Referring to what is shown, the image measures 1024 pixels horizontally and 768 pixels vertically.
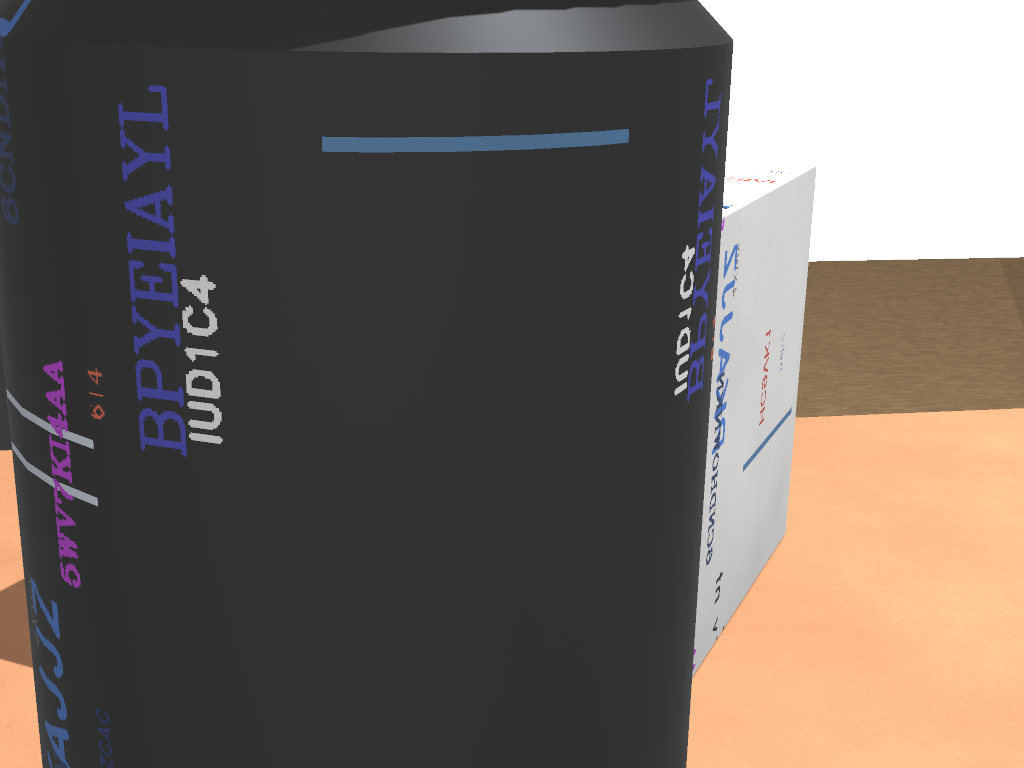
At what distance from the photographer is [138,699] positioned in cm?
14.2

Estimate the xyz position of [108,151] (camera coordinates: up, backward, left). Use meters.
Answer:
(0.022, -0.125, 0.038)

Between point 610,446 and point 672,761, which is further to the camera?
point 672,761

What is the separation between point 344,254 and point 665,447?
4.5cm

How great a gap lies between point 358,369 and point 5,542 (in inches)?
8.70

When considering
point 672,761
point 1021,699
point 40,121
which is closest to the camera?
point 40,121

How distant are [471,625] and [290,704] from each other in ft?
0.066

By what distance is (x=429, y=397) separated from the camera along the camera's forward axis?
0.128 m

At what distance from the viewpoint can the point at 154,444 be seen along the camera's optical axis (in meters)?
0.132

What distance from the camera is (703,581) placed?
25.8cm

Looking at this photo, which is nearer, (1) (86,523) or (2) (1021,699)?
(1) (86,523)

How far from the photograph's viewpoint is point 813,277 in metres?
4.661

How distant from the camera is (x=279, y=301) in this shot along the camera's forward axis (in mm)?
124

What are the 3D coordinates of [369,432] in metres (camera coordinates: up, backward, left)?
(-0.005, -0.128, 0.014)

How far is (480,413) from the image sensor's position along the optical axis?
13.0 cm

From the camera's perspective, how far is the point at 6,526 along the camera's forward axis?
32.5 cm

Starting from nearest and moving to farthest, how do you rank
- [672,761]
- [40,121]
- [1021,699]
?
[40,121], [672,761], [1021,699]

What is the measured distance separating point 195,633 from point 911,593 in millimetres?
204

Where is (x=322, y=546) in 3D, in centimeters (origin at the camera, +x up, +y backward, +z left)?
(-1.6, -13.1, 1.9)

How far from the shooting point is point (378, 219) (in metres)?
0.122

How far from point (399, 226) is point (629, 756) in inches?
2.76

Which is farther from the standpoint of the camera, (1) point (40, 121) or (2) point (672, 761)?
(2) point (672, 761)
